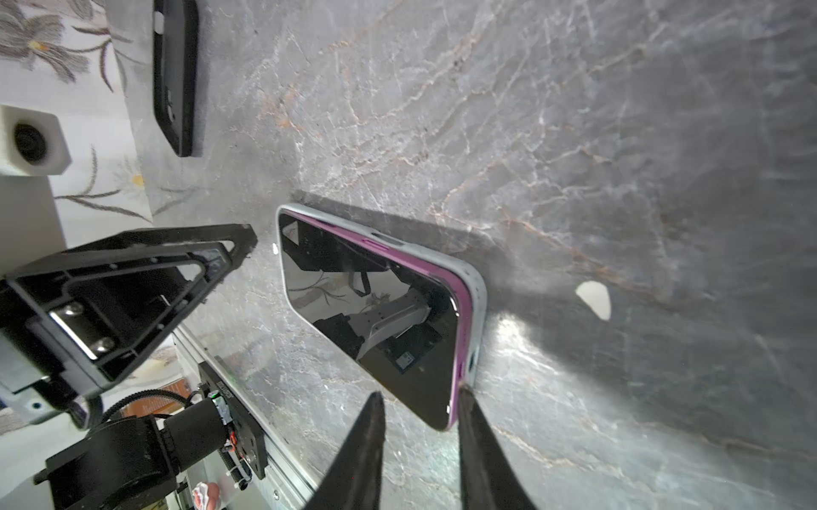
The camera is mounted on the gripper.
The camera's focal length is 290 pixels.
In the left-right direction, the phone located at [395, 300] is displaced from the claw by 0.009 m to the left.
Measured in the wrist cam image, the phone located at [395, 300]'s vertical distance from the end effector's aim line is 0.009 m up.
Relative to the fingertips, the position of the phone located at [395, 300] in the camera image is higher.
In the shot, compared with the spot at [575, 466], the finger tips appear higher.
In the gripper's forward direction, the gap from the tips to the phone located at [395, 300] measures 0.043 m.
